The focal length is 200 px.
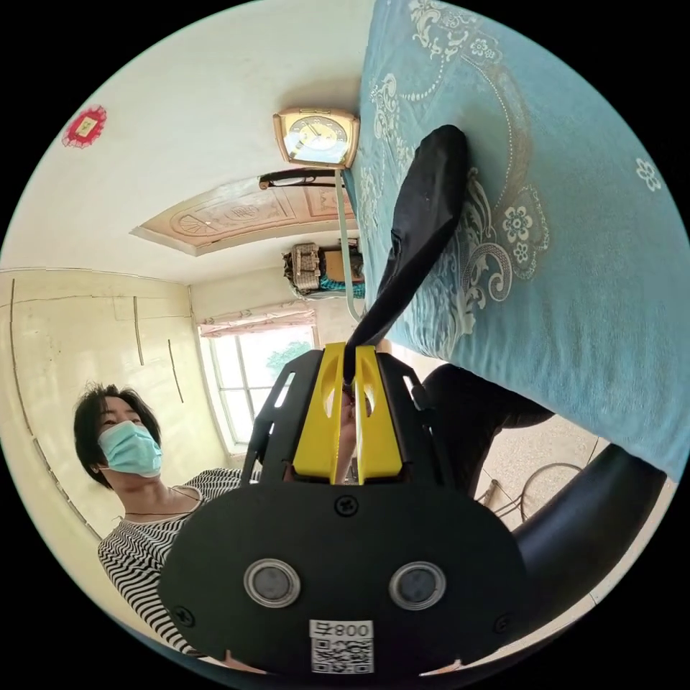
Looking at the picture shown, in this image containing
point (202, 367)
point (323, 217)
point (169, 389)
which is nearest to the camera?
point (323, 217)

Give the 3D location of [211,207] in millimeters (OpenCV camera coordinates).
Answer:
(-1176, -1261, 1264)

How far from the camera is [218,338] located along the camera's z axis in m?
3.64

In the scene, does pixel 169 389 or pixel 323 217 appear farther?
pixel 169 389

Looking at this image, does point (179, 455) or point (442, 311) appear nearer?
point (442, 311)

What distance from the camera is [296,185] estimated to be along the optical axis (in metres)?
1.16

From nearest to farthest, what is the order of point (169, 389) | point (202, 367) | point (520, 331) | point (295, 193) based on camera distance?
point (520, 331)
point (295, 193)
point (169, 389)
point (202, 367)

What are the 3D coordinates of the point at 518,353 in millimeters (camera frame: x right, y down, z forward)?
(195, 3, 176)

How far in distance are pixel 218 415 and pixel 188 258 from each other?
327.3cm

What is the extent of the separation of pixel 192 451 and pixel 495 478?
174.59 inches

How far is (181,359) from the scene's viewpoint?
116.44 inches

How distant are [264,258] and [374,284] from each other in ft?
8.39

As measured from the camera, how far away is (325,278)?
2620 millimetres

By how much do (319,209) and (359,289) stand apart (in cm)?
122.3

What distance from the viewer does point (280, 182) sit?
1.09 metres

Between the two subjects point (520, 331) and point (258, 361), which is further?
point (258, 361)

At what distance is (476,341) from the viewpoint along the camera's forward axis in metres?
0.25

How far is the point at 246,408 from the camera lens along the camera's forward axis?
157.97 inches

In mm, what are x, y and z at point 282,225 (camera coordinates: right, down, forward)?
(-730, -1448, 1997)

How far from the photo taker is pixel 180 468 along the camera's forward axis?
2.41m

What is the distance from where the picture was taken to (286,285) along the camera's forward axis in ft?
10.62

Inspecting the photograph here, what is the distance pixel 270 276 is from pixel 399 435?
11.885 ft

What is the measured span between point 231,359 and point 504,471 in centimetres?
441.3
